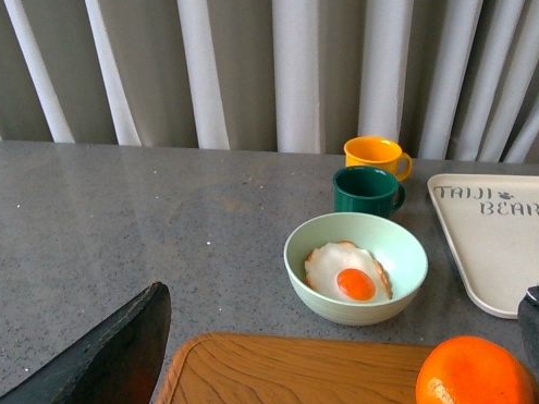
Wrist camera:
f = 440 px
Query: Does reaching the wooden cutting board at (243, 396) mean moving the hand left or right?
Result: Looks like left.
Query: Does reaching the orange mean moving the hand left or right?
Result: Looks like right.
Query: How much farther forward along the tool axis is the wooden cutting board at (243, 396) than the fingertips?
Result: That'd be 12.8 cm.
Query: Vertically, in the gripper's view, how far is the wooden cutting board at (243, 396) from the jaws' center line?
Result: Looks like 21.1 cm down.
